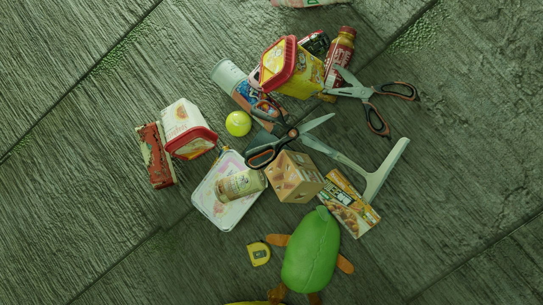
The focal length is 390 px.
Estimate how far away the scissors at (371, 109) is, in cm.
88.7
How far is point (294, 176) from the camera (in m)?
0.853
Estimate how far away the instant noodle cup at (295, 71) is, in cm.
88.4
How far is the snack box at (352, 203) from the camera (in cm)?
89.1
